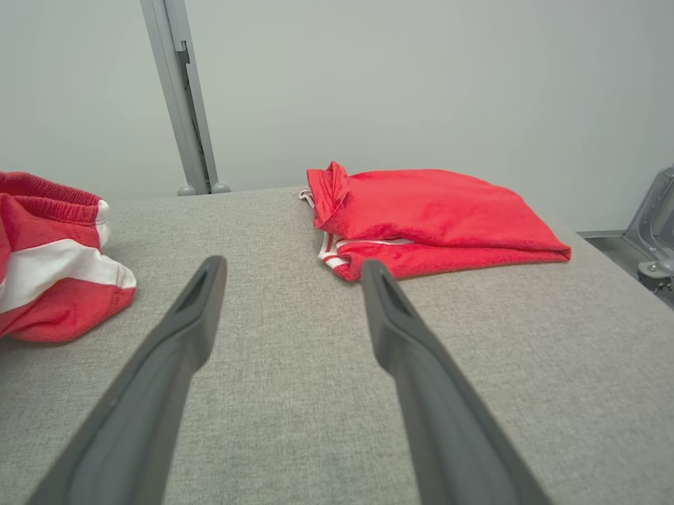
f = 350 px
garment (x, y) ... (11,238)
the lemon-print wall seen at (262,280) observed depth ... Lemon-print wall not visible
